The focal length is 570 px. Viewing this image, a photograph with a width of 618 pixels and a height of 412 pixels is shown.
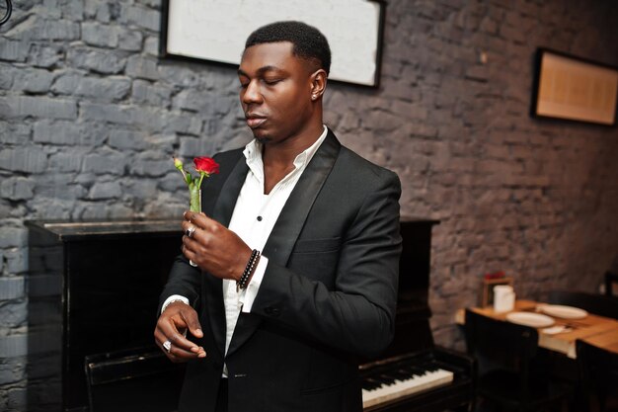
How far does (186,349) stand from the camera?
4.51 ft

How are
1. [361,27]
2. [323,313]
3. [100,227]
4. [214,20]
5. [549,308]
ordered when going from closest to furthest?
[323,313], [100,227], [214,20], [361,27], [549,308]

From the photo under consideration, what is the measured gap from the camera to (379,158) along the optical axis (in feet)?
10.9

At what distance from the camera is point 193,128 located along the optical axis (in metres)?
2.62

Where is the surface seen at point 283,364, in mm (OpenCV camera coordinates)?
(-64, 400, 1455)

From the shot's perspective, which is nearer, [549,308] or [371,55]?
[371,55]

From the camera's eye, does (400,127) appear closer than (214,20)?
No

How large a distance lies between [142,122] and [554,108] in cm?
319

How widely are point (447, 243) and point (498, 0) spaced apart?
168cm

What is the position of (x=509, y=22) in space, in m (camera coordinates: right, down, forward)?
(1.39, -1.27, 3.97)

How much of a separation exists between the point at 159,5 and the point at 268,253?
152 centimetres

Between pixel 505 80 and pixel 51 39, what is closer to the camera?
pixel 51 39

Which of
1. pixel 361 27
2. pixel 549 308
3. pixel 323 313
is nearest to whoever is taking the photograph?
pixel 323 313

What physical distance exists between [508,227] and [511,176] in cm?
37

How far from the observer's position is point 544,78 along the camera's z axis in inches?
166

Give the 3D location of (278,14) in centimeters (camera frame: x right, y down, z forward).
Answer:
(-15, -93, 279)

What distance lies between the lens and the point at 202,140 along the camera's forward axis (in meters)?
2.65

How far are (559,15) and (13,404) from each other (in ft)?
14.1

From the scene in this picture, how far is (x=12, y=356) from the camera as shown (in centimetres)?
222

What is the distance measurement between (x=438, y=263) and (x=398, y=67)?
1.26 m

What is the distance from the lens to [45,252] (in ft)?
6.91

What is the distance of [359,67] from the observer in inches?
124

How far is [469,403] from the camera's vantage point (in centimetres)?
280
